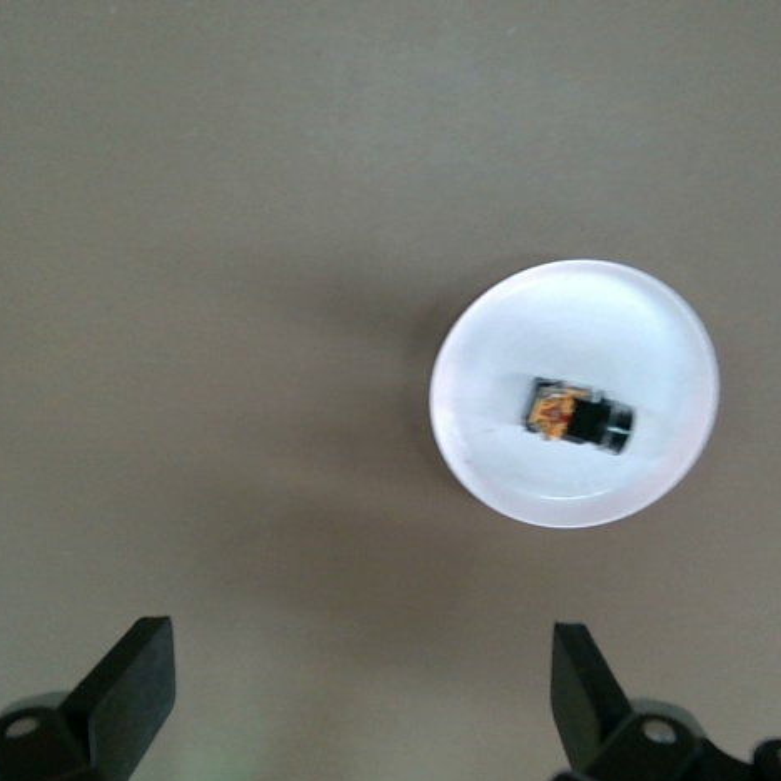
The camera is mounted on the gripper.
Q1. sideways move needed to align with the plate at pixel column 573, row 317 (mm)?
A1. Right: 120 millimeters.

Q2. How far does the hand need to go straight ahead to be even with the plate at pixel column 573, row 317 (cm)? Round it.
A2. Roughly 27 centimeters.

